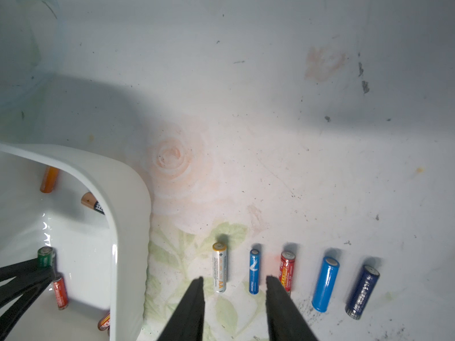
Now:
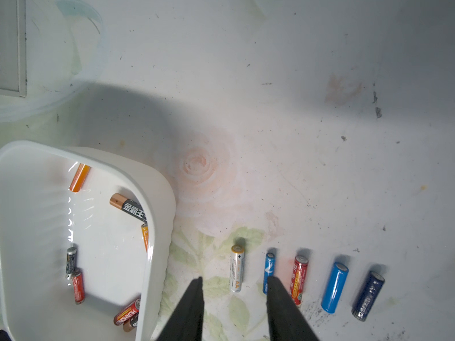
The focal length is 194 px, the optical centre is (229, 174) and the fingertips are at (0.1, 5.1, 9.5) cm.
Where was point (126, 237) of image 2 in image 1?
[102, 238]
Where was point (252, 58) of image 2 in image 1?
[221, 33]
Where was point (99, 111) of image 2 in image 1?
[64, 104]
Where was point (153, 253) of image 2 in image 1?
[119, 254]
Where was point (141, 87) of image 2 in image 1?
[104, 75]
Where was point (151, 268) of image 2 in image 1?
[119, 271]
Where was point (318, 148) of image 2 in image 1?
[300, 132]
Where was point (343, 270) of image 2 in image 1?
[334, 265]
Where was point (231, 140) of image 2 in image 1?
[205, 129]
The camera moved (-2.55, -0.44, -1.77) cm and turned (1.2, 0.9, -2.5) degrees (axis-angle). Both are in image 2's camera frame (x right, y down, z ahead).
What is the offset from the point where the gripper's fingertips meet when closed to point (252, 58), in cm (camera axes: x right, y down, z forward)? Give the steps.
In image 1: (221, 33)
Lens distortion: small
With the camera's turn undone = (221, 33) rotated by (-1.2, -0.9, 2.5) degrees = (224, 39)
Disparity in x = 224 − 252 = -28 px
Pixels from centre = 224 − 229 = -5 px
Depth = (focal length × move right − pixels from centre × move ahead) ÷ disparity = (194 × (-2.55) − (-5) × (-1.77)) ÷ (-28) = (-494.7 − 8.85) ÷ (-28) = -503.55 ÷ (-28) = 18.0 cm
Right of the camera ≈ 2.1 cm
Down from the camera ≈ -10.1 cm
From the fingertips = (right, down, depth) − fingertips = (2.1, -10.1, 18.0) − (0.1, 5.1, 9.5) = (2.0, -15.2, 8.5) cm
Between the fingers? no
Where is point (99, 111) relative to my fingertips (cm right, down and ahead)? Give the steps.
In image 1: (64, 104)
Lens distortion: small
With the camera's turn undone = (64, 104) rotated by (-1.2, -0.9, 2.5) degrees = (63, 100)
Disparity in x = 63 − 99 = -36 px
Pixels from centre = 63 − 229 = -166 px
Depth = (focal length × move right − pixels from centre × move ahead) ÷ disparity = (194 × (-2.55) − (-166) × (-1.77)) ÷ (-36) = (-494.7 − 293.82) ÷ (-36) = -788.52 ÷ (-36) = 21.9 cm
Right of the camera ≈ -14.7 cm
Down from the camera ≈ -6.7 cm
From the fingertips = (right, down, depth) − fingertips = (-14.7, -6.7, 21.9) − (0.1, 5.1, 9.5) = (-14.8, -11.8, 12.4) cm
Between the fingers? no
